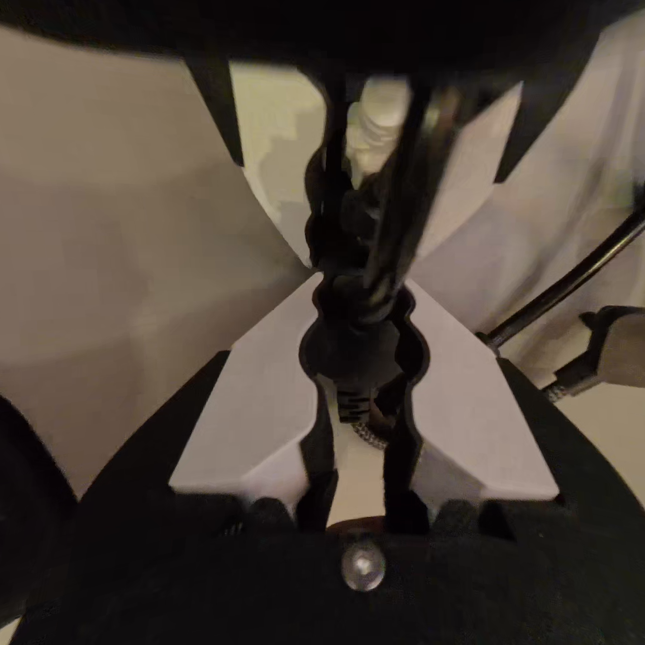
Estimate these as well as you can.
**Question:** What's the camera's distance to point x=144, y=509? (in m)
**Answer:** 0.064 metres

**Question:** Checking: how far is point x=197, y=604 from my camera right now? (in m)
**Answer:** 0.048 metres

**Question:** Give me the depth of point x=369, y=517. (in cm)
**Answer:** 19.6 centimetres

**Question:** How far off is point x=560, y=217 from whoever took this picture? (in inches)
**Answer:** 6.7 inches

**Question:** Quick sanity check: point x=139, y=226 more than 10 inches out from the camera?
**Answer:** no

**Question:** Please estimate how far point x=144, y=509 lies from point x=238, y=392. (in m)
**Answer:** 0.028 metres

